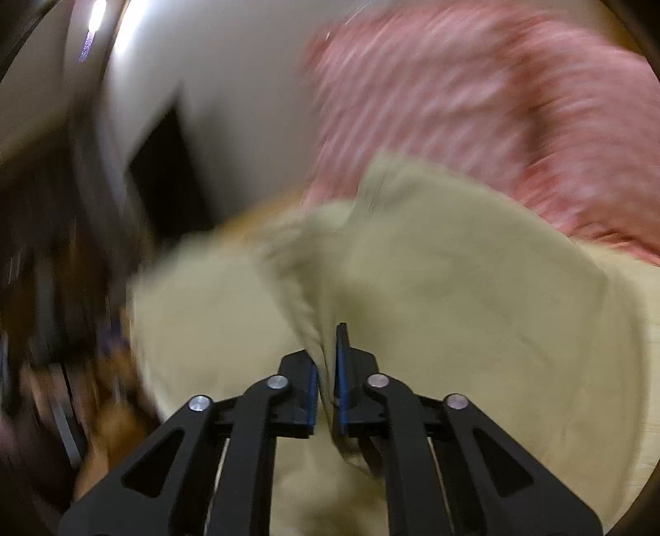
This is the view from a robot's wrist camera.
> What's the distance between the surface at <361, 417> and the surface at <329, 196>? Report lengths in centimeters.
The actual distance between the surface at <361, 417> and the surface at <329, 196> is close to 51.9 cm.
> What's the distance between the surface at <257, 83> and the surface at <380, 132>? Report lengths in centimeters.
The actual distance between the surface at <257, 83> and the surface at <380, 132> is close to 51.6 cm.
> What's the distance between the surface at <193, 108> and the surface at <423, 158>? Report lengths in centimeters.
The actual distance between the surface at <193, 108> and the surface at <423, 158> is close to 103.2 cm.
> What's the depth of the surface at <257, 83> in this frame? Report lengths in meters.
The surface at <257, 83> is at a depth of 0.626 m.
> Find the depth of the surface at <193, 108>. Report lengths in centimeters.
In camera coordinates, the surface at <193, 108> has a depth of 83.9 cm.
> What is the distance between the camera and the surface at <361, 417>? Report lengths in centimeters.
Seen from the camera, the surface at <361, 417> lies at a depth of 6.6 cm.
